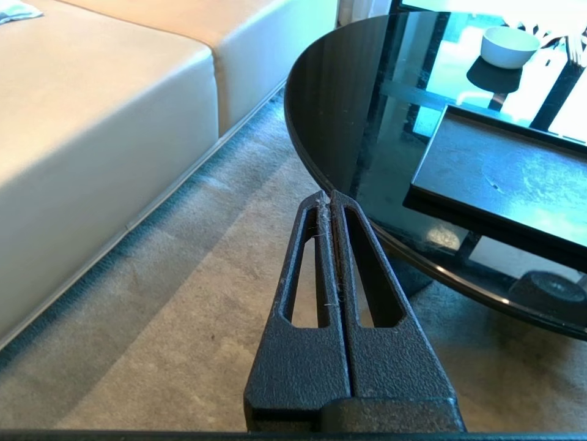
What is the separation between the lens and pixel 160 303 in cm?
90.9

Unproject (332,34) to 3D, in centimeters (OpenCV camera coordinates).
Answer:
(8.9, -41.7, 90.3)

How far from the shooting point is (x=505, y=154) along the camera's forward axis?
0.62 m

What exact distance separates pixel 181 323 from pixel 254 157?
0.60 metres

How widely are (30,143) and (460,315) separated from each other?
91.0 cm

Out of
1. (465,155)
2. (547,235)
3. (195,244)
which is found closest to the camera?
(547,235)

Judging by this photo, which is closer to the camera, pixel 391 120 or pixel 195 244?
pixel 391 120

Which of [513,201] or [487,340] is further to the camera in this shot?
[487,340]

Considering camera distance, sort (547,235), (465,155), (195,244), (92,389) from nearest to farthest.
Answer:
(547,235), (465,155), (92,389), (195,244)

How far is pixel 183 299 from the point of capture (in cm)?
92.0

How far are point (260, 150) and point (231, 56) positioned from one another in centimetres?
34.8

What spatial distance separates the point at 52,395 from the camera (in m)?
0.76

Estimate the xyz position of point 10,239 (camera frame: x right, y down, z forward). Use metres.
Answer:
(-0.433, 0.029, 0.606)

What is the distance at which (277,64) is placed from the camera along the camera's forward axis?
50.20 inches

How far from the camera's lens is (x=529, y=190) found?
0.56m

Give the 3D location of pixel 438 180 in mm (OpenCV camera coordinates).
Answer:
(207, -56, 569)

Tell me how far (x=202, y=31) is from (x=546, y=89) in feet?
2.56

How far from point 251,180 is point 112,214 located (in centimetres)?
47.3

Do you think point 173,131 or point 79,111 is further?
point 173,131

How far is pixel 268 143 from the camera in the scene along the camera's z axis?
4.371 ft

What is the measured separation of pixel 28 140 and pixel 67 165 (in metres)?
0.07

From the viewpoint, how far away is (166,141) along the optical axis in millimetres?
894

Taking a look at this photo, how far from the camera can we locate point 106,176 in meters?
0.75
